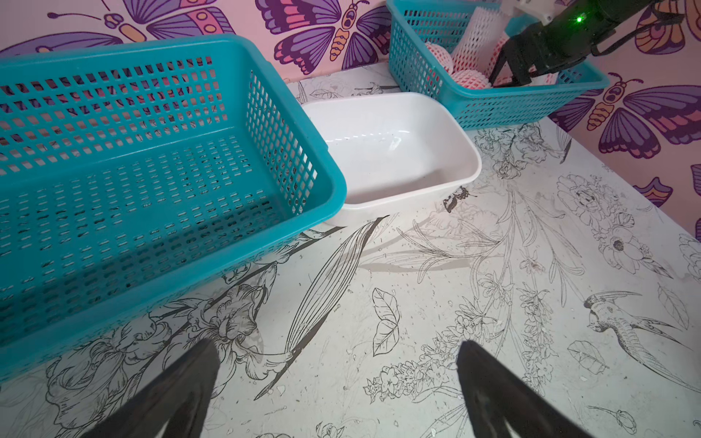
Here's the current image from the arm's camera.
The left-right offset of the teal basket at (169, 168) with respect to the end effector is 21.5 cm to the left.
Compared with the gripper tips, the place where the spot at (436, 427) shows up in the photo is lower.
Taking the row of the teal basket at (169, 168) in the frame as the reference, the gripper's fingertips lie below it.
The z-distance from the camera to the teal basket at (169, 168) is 31.2 cm.
